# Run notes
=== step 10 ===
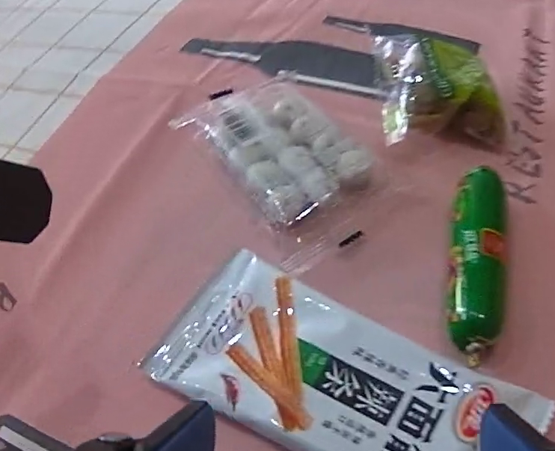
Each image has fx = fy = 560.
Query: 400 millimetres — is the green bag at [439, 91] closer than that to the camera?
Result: Yep.
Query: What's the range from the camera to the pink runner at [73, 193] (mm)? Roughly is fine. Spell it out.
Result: Two hundred sixty-four millimetres.
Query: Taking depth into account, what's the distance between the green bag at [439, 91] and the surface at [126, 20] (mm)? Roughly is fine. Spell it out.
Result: Two hundred thirty-eight millimetres.
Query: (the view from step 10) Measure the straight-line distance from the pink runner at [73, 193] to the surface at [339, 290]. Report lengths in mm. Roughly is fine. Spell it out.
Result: One hundred forty millimetres.
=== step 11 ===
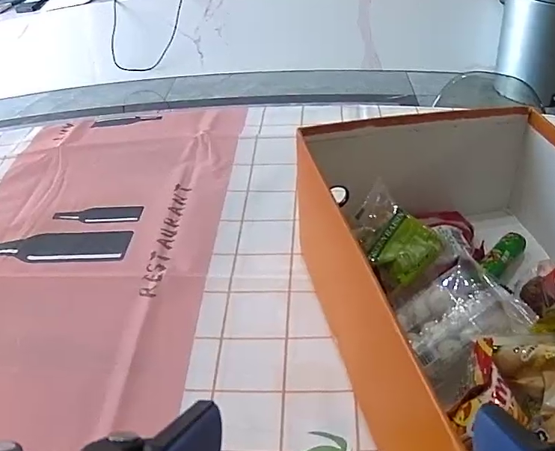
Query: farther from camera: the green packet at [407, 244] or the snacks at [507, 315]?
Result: The green packet.
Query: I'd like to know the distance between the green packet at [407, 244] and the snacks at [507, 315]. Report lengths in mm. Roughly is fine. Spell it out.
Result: Ninety-four millimetres.
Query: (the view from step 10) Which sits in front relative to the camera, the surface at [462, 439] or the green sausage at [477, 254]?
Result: The surface at [462, 439].
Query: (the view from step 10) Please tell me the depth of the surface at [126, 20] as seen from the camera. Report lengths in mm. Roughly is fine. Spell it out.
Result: Three hundred seventy-three millimetres.
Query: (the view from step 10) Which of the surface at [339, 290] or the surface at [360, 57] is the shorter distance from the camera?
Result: The surface at [339, 290].
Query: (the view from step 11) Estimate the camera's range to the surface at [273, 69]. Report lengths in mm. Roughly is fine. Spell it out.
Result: One thousand eight hundred forty-five millimetres.
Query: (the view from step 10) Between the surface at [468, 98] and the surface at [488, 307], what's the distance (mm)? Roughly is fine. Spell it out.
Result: One hundred twelve millimetres.
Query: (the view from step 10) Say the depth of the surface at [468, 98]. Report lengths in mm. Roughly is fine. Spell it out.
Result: Two hundred fifty-one millimetres.
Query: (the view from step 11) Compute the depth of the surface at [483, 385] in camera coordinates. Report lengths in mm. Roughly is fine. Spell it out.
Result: Two hundred eighty-five millimetres.
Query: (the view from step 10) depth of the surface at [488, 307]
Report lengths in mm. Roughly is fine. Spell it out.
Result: One hundred eighty-seven millimetres.
